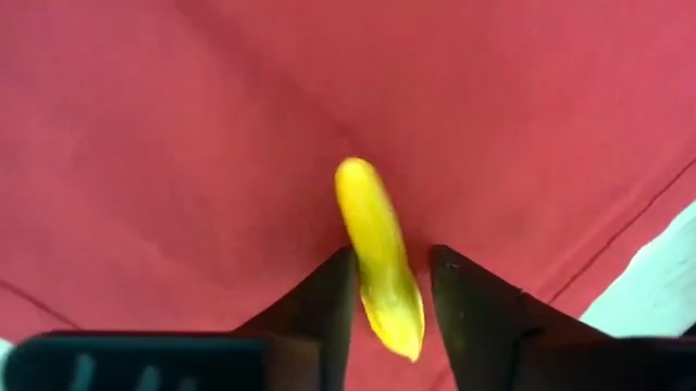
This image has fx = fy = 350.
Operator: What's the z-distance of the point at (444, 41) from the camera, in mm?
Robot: 95mm
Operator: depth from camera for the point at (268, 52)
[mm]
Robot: 89mm
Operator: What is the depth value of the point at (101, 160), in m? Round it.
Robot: 0.09m
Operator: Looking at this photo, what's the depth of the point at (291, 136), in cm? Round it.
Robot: 9cm
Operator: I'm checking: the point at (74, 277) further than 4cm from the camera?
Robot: yes
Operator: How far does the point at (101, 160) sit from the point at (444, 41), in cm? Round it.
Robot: 9cm
